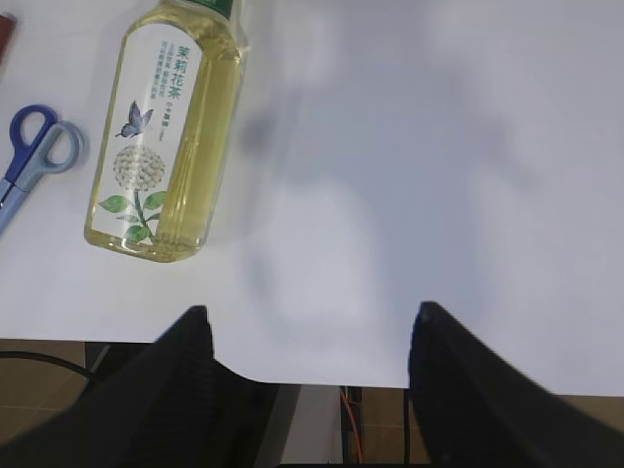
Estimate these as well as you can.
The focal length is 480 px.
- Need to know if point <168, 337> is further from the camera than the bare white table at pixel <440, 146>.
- no
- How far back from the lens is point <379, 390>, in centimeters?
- Depth: 107.0 centimeters.
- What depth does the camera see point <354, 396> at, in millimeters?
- 1043 millimeters.
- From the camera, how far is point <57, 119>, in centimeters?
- Close to 32.9 centimeters.
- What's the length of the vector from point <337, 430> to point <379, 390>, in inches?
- I'd say 7.3 inches.
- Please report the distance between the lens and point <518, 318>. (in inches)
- 12.2 inches or so.
